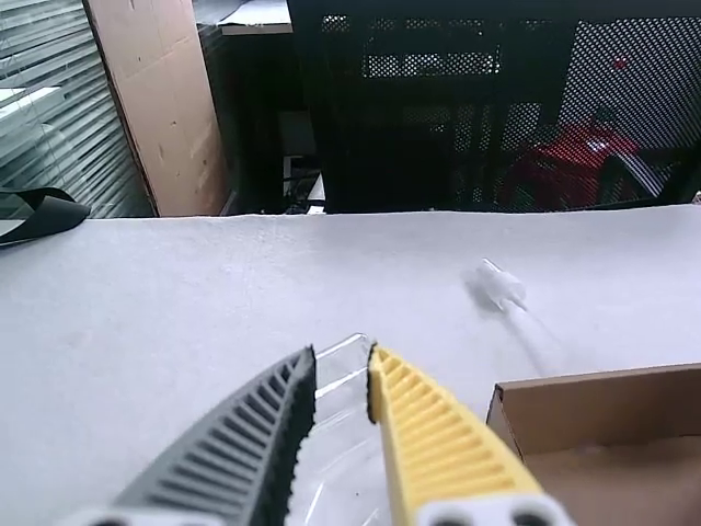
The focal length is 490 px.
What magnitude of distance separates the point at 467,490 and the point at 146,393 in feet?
0.840

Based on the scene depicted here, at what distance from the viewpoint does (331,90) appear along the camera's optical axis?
507 mm

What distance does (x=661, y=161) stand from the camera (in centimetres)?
54.7

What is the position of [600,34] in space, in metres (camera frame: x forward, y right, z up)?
(0.460, 0.232, 0.212)

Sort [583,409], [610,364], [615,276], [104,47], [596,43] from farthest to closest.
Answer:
[104,47], [596,43], [615,276], [610,364], [583,409]

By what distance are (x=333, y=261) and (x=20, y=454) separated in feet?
0.774

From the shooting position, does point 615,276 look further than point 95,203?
No

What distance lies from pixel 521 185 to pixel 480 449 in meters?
0.536

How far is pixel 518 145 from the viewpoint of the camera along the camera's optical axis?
548 mm

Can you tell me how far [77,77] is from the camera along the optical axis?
774 mm

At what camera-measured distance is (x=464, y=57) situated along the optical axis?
1.565 ft

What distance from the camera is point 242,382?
29.8 centimetres

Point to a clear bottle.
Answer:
(342,378)

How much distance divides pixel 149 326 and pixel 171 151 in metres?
0.765

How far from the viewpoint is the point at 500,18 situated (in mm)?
439

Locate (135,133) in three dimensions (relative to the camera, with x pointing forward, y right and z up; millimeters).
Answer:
(890, -388, 233)

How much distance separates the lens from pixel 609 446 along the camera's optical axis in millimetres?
254

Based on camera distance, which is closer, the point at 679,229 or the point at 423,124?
the point at 679,229
